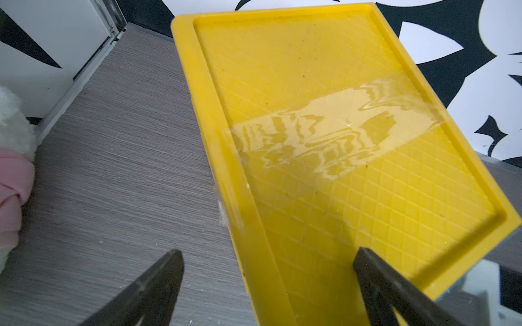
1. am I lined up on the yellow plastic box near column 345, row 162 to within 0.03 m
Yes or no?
no
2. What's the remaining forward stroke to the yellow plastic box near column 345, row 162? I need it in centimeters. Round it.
around 4 cm
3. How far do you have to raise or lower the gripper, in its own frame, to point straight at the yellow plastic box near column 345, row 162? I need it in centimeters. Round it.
3 cm up
